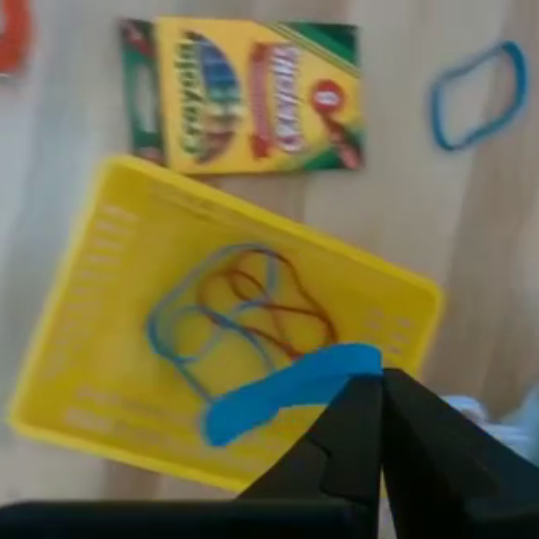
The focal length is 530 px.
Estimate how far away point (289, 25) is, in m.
0.254
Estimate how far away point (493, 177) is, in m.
0.303
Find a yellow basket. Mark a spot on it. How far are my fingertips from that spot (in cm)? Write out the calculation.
Where the fingertips would meet: pixel (383, 392), depth: about 11.0 cm
Yellow basket: pixel (104, 269), depth: about 23.2 cm
Forward = object depth - fingertip depth = 23.2 - 11.0 = 12.2 cm
Right of the fingertips: about -11.1 cm
Down from the fingertips: about -3.2 cm
Total distance = sqrt(forward^2 + right^2 + down^2) = sqrt(12.2^2 + (-11.1)^2 + (-3.2)^2) = 16.8 cm
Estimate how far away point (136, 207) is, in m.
0.237
